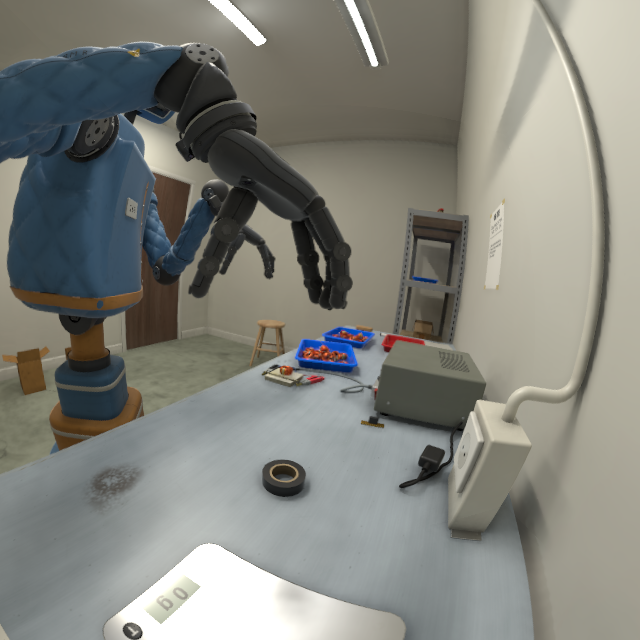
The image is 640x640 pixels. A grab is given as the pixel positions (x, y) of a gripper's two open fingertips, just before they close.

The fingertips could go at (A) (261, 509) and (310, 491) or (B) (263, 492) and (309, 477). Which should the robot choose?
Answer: B

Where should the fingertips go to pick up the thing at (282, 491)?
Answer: [[255, 477], [312, 482]]

